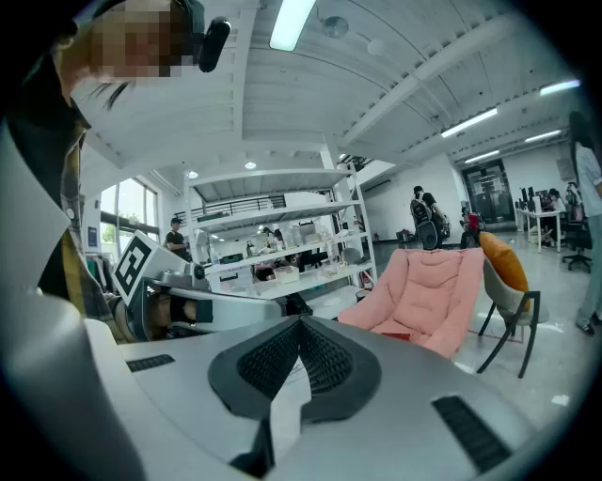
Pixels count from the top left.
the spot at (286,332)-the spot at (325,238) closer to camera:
the spot at (286,332)
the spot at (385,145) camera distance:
268 cm
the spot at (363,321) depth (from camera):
77 cm
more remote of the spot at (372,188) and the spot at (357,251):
the spot at (372,188)
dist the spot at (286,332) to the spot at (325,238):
151 cm
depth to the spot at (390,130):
211 cm
